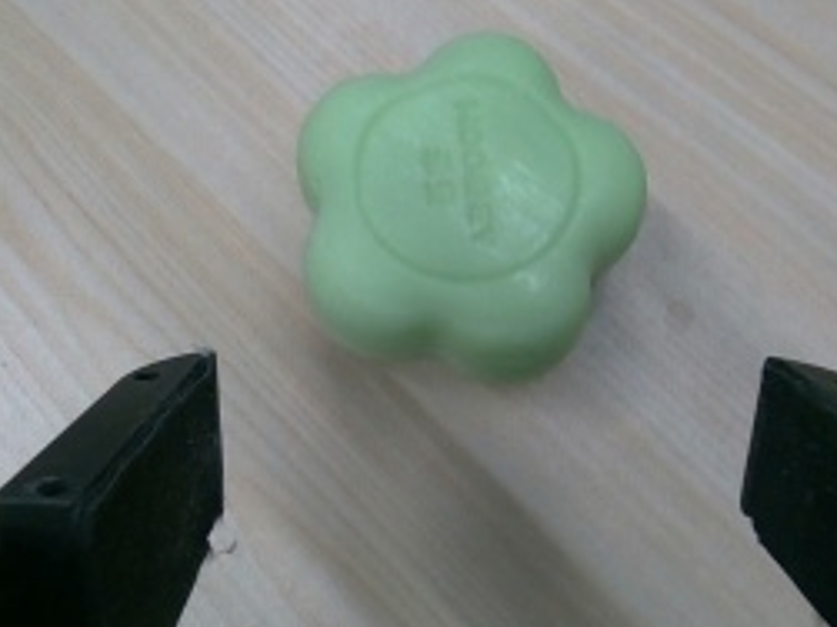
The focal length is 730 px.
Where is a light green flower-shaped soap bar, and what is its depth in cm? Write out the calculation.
Position in the image: (475, 185)
Opposite edges: (301, 169), (632, 233)
Apparent size = sqrt((632 - 301)**2 + (233 - 169)**2) = 337 px
True size ~ 6.0 cm
Distance = focal length * true size / apparent size = 730 * 6.0 / 337 = 13.0 cm
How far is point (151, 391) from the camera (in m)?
0.083
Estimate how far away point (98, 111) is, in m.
0.166
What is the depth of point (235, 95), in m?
0.167
